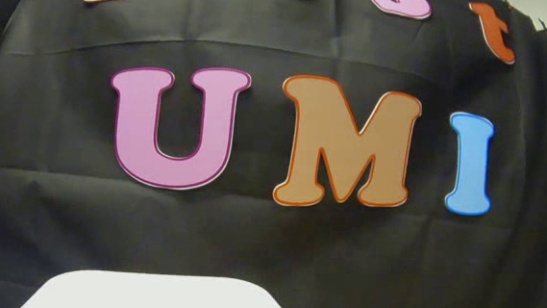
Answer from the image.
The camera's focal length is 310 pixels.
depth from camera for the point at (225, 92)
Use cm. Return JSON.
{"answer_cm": 62.1}
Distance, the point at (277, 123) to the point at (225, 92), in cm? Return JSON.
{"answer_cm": 12.9}
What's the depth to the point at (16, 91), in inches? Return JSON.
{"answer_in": 22.6}
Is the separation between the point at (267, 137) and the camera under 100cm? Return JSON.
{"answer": true}
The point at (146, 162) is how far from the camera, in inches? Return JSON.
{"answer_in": 23.8}
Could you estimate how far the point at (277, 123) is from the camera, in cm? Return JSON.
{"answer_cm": 62.8}
